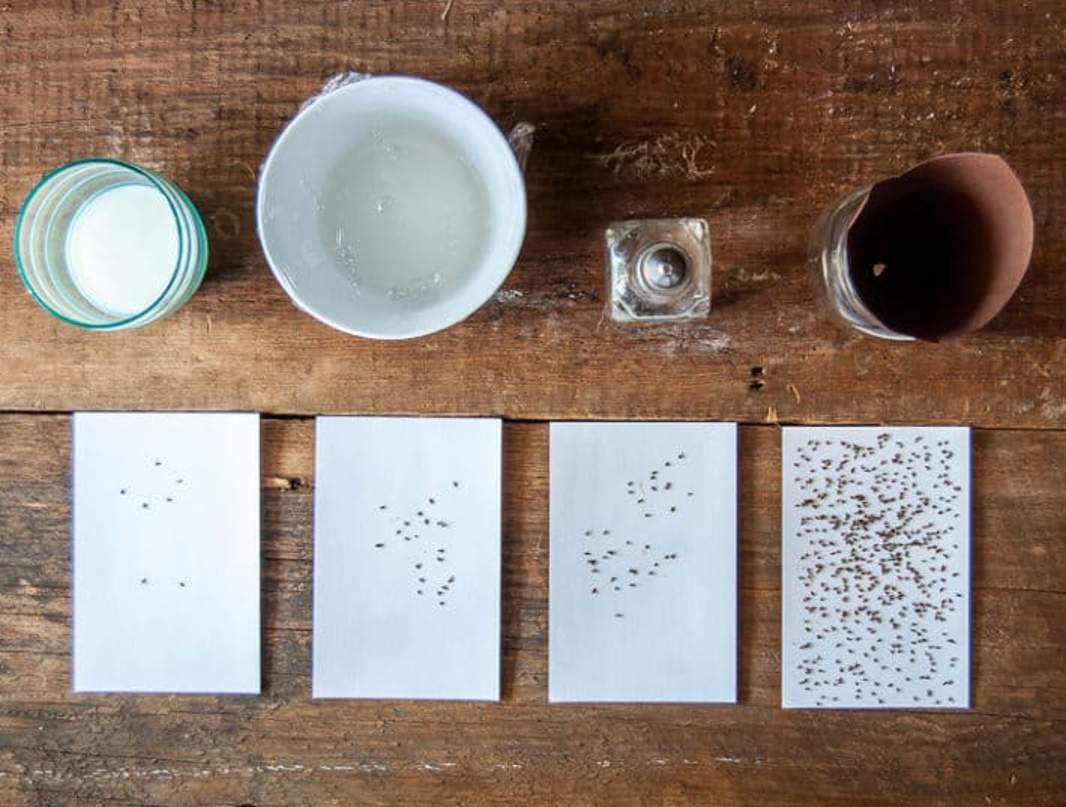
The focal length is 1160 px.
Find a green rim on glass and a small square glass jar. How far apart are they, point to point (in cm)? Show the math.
Green rim on glass: at (57, 227), depth ≈ 57.7 cm
Small square glass jar: at (658, 269), depth ≈ 57.4 cm
Offset across the image ≈ 29.9 cm
Depth offset = 57.7 - 57.4 = 0.3 cm
Straight-line distance = √(offset across the image² + depth offset²) = √(29.9² + 0.3²) = 29.9 cm
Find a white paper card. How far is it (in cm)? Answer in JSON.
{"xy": [874, 568], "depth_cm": 60.8}
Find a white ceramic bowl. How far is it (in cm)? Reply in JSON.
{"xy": [323, 206], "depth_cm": 55.9}
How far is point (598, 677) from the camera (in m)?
0.607
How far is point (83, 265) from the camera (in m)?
0.580
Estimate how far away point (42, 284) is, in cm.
56.8
